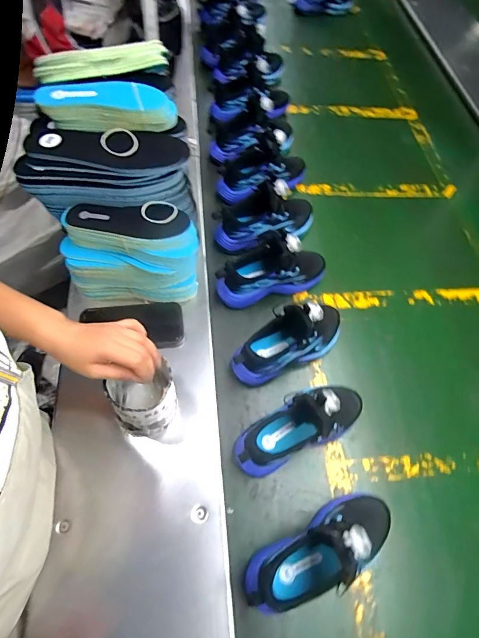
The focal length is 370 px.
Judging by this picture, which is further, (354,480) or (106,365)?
(354,480)

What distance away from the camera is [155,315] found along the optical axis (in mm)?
645

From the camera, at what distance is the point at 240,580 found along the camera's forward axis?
47.5 centimetres

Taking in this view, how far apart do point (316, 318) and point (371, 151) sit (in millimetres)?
659

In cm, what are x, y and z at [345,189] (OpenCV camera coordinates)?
(24.3, -29.7, 85.3)

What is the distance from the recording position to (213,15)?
3.619 feet

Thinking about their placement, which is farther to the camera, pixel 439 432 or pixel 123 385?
pixel 439 432

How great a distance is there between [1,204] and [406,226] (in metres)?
0.923

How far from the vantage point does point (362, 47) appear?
1.198 metres

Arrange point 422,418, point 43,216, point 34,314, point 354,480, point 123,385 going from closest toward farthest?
point 34,314
point 123,385
point 354,480
point 422,418
point 43,216

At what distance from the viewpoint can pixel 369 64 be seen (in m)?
1.118

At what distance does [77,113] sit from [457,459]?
77.4 centimetres

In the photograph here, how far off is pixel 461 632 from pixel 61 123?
2.949 ft

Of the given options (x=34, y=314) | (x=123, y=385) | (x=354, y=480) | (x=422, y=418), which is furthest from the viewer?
(x=422, y=418)

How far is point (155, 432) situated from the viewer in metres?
0.541

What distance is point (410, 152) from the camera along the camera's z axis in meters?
0.958

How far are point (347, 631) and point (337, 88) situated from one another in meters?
1.295

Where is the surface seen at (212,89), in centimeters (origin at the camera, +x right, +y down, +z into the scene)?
(-6.4, -54.6, 88.6)

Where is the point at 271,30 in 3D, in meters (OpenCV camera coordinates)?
(0.110, -1.005, 1.297)

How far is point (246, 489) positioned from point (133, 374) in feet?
0.825

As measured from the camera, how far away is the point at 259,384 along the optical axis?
1.984 ft

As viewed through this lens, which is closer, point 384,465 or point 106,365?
point 106,365

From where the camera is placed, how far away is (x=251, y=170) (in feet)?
2.476
